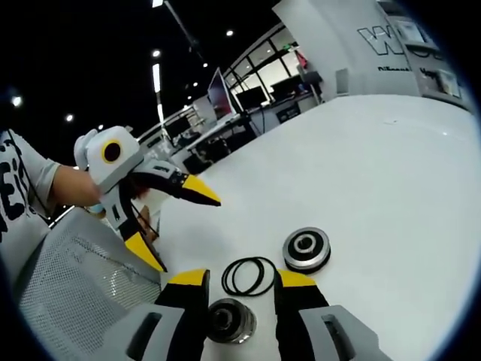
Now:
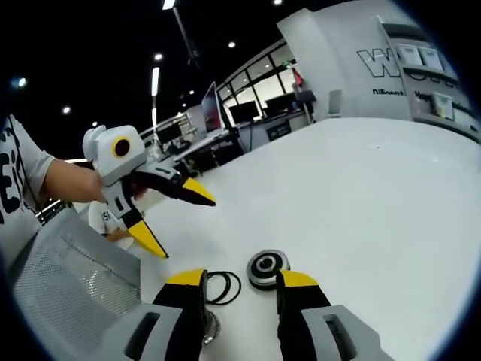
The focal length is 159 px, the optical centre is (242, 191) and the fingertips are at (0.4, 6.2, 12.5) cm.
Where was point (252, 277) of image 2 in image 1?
[289, 261]
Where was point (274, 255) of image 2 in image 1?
[313, 233]
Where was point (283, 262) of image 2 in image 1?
[324, 241]
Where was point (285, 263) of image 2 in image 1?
[326, 242]
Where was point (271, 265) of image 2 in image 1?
[311, 245]
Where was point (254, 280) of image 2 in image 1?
[292, 263]
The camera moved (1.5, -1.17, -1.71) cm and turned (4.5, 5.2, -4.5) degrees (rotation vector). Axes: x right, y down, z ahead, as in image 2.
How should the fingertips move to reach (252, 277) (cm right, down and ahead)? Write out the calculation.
Same point in image 1: (289, 261)
Lens distortion: too large to triangulate
Depth: about 13.3 cm
Right of the camera: about 0.9 cm
Down from the camera: about 8.0 cm
Offset = (right, down, depth) - fingertips = (0.9, 8.0, 13.3) - (0.4, 6.2, 12.5) = (0.5, 1.8, 0.8) cm
Would closing now pinch that exact spot? no
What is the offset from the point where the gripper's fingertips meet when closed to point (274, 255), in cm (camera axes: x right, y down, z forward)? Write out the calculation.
Same point in image 1: (313, 233)
Lens distortion: too large to triangulate
Depth: about 14.5 cm
Right of the camera: about 3.2 cm
Down from the camera: about 6.2 cm
Offset = (right, down, depth) - fingertips = (3.2, 6.2, 14.5) - (0.4, 6.2, 12.5) = (2.8, 0.0, 2.0) cm
Would closing now pinch that exact spot? no
